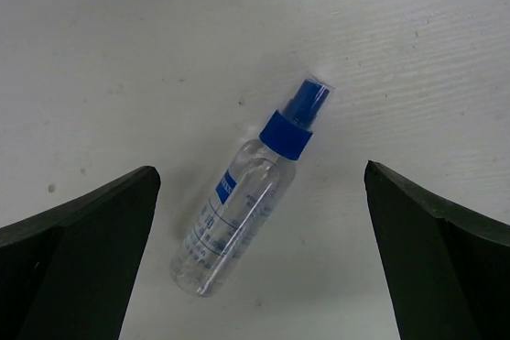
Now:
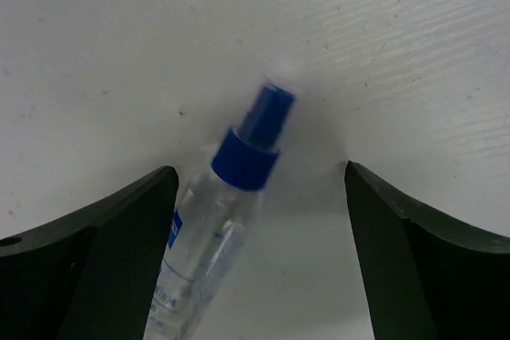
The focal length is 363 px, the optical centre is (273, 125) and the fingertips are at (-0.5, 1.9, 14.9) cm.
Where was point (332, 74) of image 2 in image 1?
[362, 85]
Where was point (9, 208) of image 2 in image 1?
[82, 166]
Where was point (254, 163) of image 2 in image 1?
[294, 136]
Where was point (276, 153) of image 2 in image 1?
[311, 132]
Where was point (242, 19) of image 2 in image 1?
[299, 36]
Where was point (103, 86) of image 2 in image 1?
[181, 74]
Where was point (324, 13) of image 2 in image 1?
[361, 39]
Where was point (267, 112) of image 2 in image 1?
[307, 99]
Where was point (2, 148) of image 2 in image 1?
[88, 116]
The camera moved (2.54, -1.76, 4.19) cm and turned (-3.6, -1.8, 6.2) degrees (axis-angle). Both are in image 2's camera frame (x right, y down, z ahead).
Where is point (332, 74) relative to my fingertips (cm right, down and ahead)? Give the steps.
Match in image 1: (362, 85)
Lens distortion: small
With the camera's turn undone = (362, 85) rotated by (3.6, 1.8, -6.2) degrees = (369, 51)
Shift in x = 369 - 332 = 37 px
Pixels from centre = 369 - 273 = 96 px
Depth = (focal length · move right - pixels from centre · move ahead) / shift = (363 · 2.54 - 96 · 4.19) / 37 = (922.02 - 402.24) / 37 = 519.78 / 37 = 14.0 cm
Right of the camera = (x - centre x) · depth / focal length = (332 - 273) · 14.0 / 363 = 2.3 cm
Down from the camera = (y - centre y) · depth / focal length = (74 - 125) · 14.0 / 363 = -2.0 cm
From the fingertips = (right, down, depth) - fingertips = (2.3, -2.0, 14.0) - (-0.5, 1.9, 14.9) = (2.8, -3.9, -0.9) cm
Between the fingers? no
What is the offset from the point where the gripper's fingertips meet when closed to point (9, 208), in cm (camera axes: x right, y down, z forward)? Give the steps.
Match in image 1: (82, 166)
Lens distortion: small
With the camera's turn undone = (82, 166) rotated by (3.6, 1.8, -6.2) degrees = (102, 162)
Shift in x = 102 - 9 = 93 px
Pixels from centre = 102 - 273 = -171 px
Depth = (focal length · move right - pixels from centre · move ahead) / shift = (363 · 2.54 - (-171) · 4.19) / 93 = (922.02 - (-716.49)) / 93 = 1638.51 / 93 = 17.6 cm
Right of the camera ≈ -13.0 cm
Down from the camera ≈ 4.1 cm
From the fingertips = (right, down, depth) - fingertips = (-13.0, 4.1, 17.6) - (-0.5, 1.9, 14.9) = (-12.5, 2.2, 2.7) cm
Between the fingers? no
